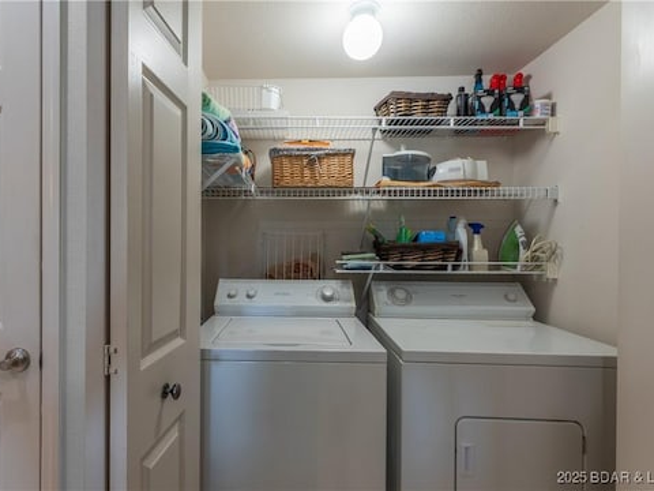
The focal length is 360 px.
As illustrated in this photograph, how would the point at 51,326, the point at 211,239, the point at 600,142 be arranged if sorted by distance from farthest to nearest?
1. the point at 211,239
2. the point at 600,142
3. the point at 51,326

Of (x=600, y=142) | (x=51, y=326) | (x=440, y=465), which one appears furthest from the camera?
(x=600, y=142)

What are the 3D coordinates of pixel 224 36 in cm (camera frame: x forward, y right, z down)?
(173, -52, -104)

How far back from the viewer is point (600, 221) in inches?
69.2

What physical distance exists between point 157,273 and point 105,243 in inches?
6.5

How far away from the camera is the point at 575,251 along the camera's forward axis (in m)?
1.89

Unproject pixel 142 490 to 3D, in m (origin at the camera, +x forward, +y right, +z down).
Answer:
(0.82, -0.45, 0.59)

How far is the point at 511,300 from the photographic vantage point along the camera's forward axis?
6.91 ft

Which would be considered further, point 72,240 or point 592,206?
point 592,206

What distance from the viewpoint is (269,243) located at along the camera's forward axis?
7.24ft

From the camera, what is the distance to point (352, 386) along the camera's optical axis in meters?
1.28

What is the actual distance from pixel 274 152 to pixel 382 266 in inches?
33.4

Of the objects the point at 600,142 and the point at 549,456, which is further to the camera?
the point at 600,142

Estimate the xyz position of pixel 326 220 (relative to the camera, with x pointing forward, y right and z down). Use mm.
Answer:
(2232, -17, -156)

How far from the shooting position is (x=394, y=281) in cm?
217

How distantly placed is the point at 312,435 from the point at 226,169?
3.68 feet

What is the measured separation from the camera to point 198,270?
3.87 ft

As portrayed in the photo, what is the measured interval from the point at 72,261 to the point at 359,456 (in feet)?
3.64

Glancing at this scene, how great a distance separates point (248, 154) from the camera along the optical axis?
1928mm

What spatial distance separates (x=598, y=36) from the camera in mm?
1750

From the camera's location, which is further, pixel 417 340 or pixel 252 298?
pixel 252 298

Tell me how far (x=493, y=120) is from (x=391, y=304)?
3.60ft

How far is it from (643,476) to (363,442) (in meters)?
0.78
